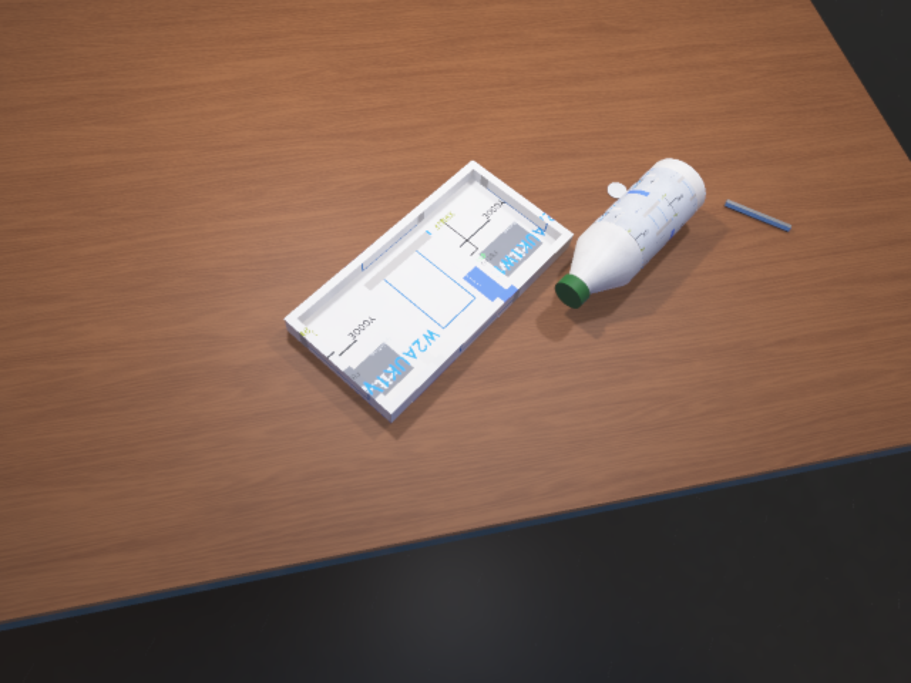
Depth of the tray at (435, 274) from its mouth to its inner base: 15 millimetres
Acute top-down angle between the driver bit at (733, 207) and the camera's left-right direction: 25°
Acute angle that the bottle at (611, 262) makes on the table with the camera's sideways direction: 48°
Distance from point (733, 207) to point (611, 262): 193 millimetres
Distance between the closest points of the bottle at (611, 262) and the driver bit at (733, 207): 47 millimetres
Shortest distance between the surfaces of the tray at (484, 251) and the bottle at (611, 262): 10 millimetres
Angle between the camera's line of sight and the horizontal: 63°
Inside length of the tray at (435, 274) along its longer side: 238 millimetres
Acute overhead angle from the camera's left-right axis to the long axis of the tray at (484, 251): 48°
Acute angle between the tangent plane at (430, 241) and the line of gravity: 90°
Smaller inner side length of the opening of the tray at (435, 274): 114 millimetres
